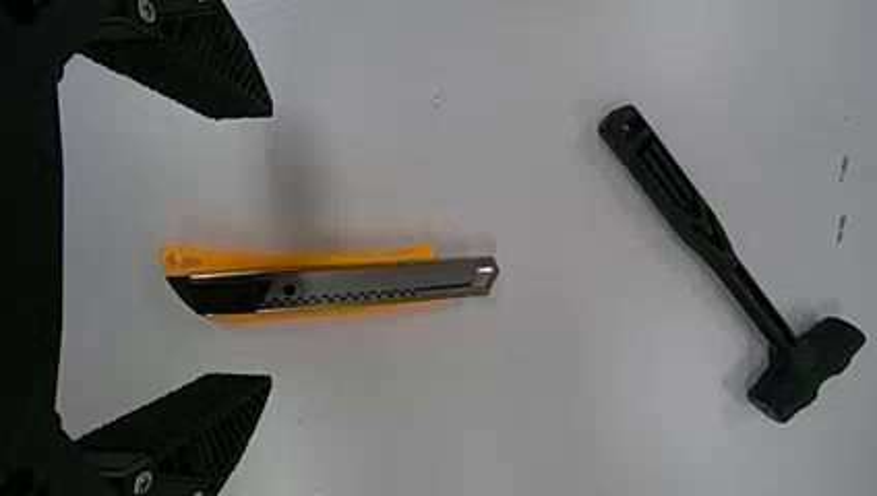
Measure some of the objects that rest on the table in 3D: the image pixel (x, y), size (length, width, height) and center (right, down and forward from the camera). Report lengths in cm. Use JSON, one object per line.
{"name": "yellow utility knife", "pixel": [220, 286], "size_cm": [15.0, 3.3, 2.1], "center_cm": [-4.6, 1.4, 21.4]}
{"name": "black hammer", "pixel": [797, 368], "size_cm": [20.2, 7.0, 2.2], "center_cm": [15.5, 0.5, 24.9]}

